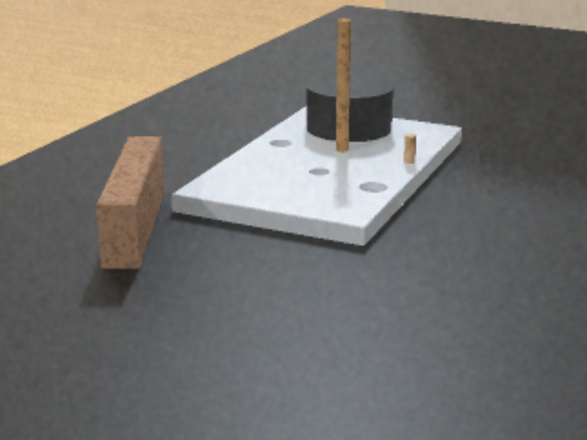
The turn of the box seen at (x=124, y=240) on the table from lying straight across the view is 89 deg.
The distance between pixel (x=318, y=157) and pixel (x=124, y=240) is 0.133 m.
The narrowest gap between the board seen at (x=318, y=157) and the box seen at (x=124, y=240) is 0.006 m.
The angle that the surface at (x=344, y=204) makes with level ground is 0 deg.
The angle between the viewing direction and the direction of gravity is 67 deg.
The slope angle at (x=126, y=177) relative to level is 0 deg.
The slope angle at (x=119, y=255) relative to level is 90 deg.
